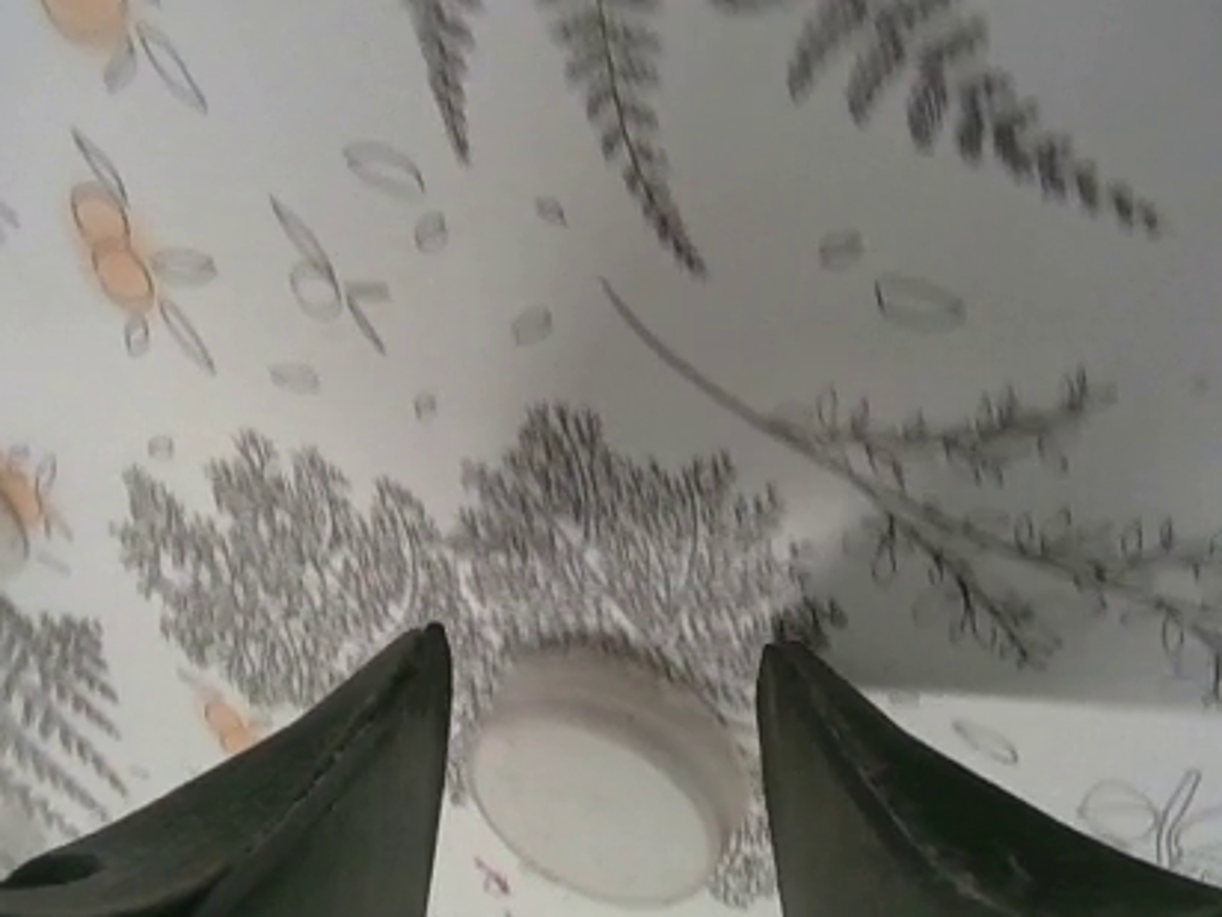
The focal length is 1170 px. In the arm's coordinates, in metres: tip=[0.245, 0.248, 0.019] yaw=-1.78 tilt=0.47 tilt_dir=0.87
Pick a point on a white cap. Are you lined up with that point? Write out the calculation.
White cap: pixel (606, 773)
Spot straight below the gripper: (630, 617)
Gap right in the image ≈ 0.002 m
Gap up in the image ≈ -0.016 m
Image right, in the arm's axes = (cos(yaw), sin(yaw)) = (cos(-1.78), sin(-1.78)) = (-0.208, -0.978)
Image up, in the arm's axes = (-sin(yaw), cos(yaw)) = (0.978, -0.208)
Move = gap right · image right + gap up · image up = 0.002 · (-0.208, -0.978) + (-0.016) · (0.978, -0.208) = (-0.016, 0.001) m
New position = tip + move = (0.245, 0.248) + (-0.016, 0.001) = (0.229, 0.249) m
Length of the move = √((-0.016)² + 0.001²) = 0.016 m
Lined up (within 0.02 m)? 0.016 < 0.02, so yes
